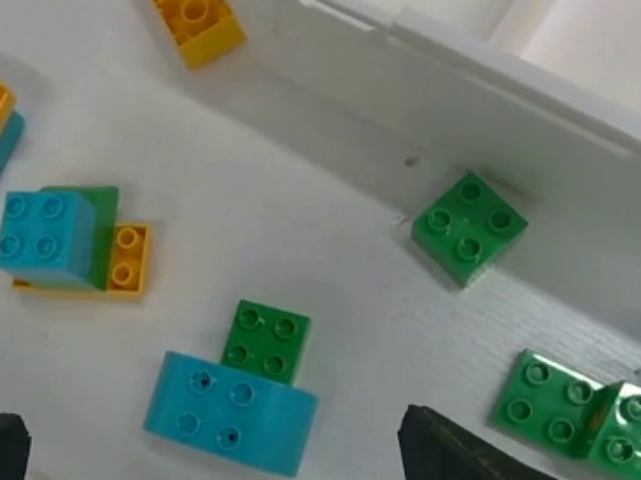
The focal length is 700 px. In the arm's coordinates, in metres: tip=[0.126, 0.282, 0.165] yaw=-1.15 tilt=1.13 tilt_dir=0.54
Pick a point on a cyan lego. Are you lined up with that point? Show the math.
Cyan lego: pixel (223, 410)
Going straight down, the gripper lands at: (293, 457)
Error right in the picture ≈ -0.022 m
Error up in the picture ≈ 0.017 m
Picture right, in the arm's axes = (cos(yaw), sin(yaw)) = (cos(-1.15), sin(-1.15)) = (0.408, -0.913)
Picture up, in the arm's axes = (-sin(yaw), cos(yaw)) = (0.913, 0.408)
Move = error right · picture right + error up · picture up = -0.022 · (0.408, -0.913) + 0.017 · (0.913, 0.408) = (0.007, 0.027) m
New position = tip + move = (0.126, 0.282) + (0.007, 0.027) = (0.133, 0.309) m
Length of the move = √(0.007² + 0.027²) = 0.028 m
Lined up (within 0.02 m)? 0.028 ≥ 0.02, so no
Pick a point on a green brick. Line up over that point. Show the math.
Green brick: pixel (471, 225)
Going straight down, the gripper lands at: (293, 457)
Error right in the picture ≈ 0.070 m
Error up in the picture ≈ 0.088 m
Picture right, in the arm's axes = (cos(yaw), sin(yaw)) = (cos(-1.15), sin(-1.15)) = (0.408, -0.913)
Picture up, in the arm's axes = (-sin(yaw), cos(yaw)) = (0.913, 0.408)
Move = error right · picture right + error up · picture up = 0.070 · (0.408, -0.913) + 0.088 · (0.913, 0.408) = (0.109, -0.028) m
New position = tip + move = (0.126, 0.282) + (0.109, -0.028) = (0.235, 0.254) m
Length of the move = √(0.109² + (-0.028)²) = 0.113 m
Lined up to begin with (within 0.02 m)? 0.113 ≥ 0.02, so no
